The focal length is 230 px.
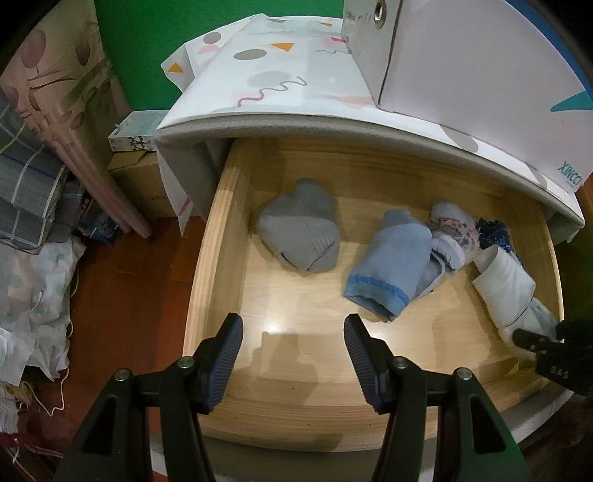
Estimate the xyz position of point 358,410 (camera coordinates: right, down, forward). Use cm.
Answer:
(5.3, 13.9, 14.6)

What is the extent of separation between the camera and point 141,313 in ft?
1.62

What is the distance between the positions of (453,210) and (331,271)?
0.498 feet

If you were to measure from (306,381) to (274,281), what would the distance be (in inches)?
3.90

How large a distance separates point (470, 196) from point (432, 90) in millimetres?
238

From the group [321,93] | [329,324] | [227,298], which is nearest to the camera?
[321,93]

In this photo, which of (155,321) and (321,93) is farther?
(155,321)

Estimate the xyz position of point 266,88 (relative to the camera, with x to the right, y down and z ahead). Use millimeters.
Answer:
(-19, -102, 127)

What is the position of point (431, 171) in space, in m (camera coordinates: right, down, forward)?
(0.177, -0.094, 0.256)

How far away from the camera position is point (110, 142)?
389 millimetres

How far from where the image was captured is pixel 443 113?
107 millimetres

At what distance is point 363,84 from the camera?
0.438 feet

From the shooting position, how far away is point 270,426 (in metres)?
0.11

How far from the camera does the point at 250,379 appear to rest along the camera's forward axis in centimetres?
17.5

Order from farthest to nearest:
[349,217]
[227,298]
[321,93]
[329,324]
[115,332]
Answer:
[115,332], [349,217], [329,324], [227,298], [321,93]

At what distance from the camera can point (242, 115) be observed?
11.5 centimetres

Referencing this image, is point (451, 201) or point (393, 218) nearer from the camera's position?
point (393, 218)

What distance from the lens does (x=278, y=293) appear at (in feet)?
0.68

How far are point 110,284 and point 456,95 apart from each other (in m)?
0.82

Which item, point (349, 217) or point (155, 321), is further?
point (155, 321)

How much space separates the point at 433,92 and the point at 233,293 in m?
0.21

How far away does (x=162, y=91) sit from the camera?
0.41 metres

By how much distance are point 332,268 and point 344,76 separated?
0.17 m
